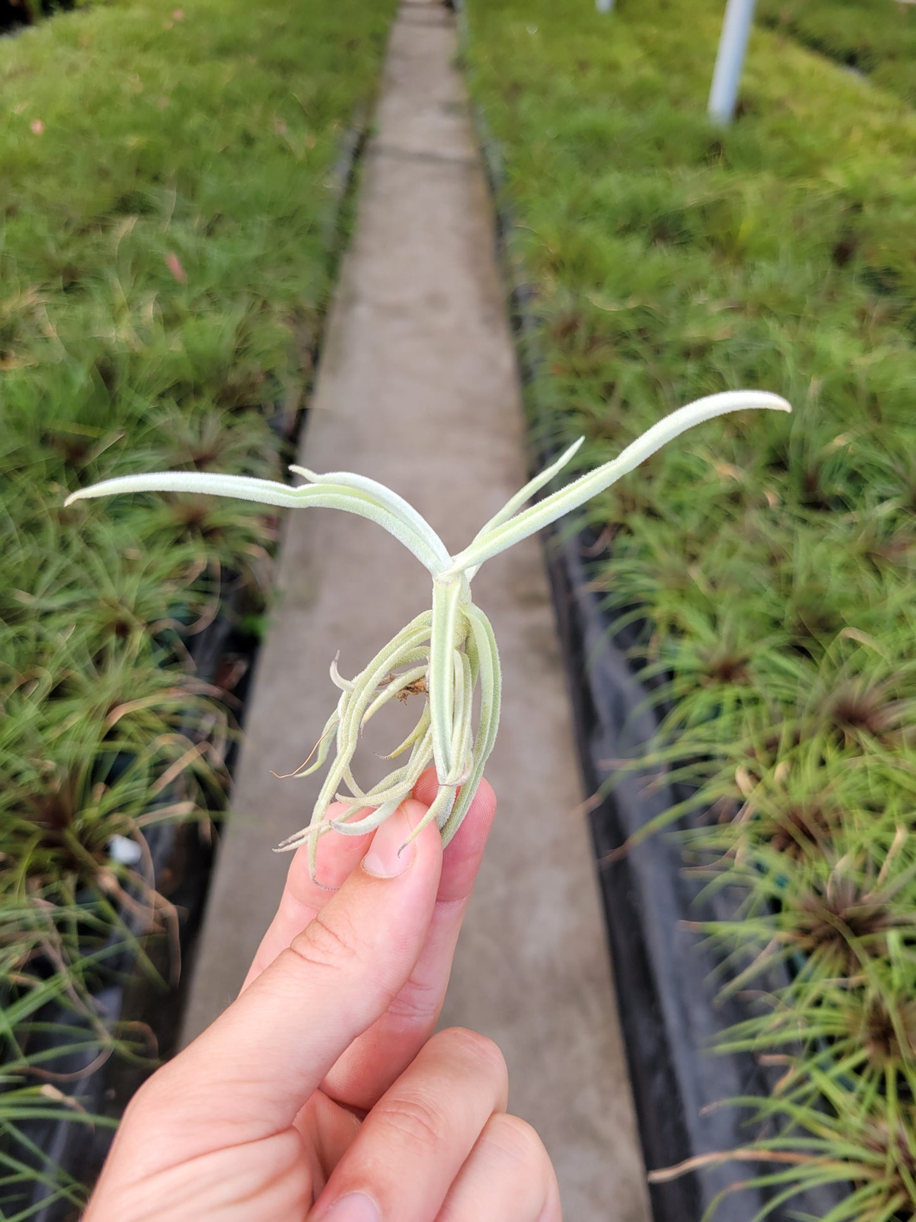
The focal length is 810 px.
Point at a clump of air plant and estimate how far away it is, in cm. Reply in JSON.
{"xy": [438, 631], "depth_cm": 12.5}
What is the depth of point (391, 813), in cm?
13.9
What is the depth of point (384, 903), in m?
0.133
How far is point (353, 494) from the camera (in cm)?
13.1
